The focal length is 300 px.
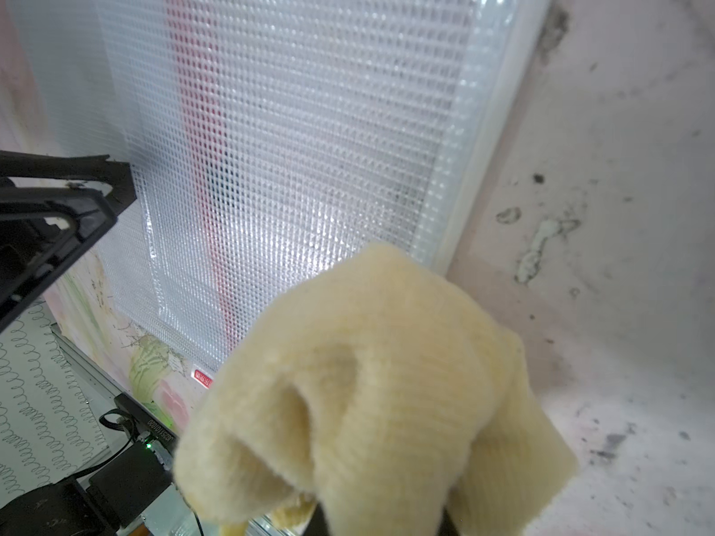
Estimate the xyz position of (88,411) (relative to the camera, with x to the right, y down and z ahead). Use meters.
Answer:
(-0.495, 0.246, 0.583)

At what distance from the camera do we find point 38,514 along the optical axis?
0.295 metres

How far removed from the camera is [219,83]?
0.122 metres

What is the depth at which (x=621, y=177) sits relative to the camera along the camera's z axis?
6.7 cm

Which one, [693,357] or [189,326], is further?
[189,326]

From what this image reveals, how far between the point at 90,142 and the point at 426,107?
0.226 m

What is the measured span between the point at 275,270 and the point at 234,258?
0.030m

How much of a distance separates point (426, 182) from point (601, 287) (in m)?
0.056

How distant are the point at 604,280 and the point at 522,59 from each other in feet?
0.186

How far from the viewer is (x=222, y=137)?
13.3 centimetres

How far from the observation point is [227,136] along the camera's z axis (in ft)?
0.428

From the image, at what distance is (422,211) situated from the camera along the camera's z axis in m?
0.096

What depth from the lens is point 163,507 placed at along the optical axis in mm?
347

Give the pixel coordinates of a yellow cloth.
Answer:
(365,372)

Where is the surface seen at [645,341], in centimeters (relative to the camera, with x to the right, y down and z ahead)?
(7.8, 1.8, 7.7)

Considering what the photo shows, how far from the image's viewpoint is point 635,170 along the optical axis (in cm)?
6.6

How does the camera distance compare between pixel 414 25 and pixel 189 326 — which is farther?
pixel 189 326

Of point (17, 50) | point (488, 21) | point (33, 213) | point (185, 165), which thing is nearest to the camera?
point (488, 21)
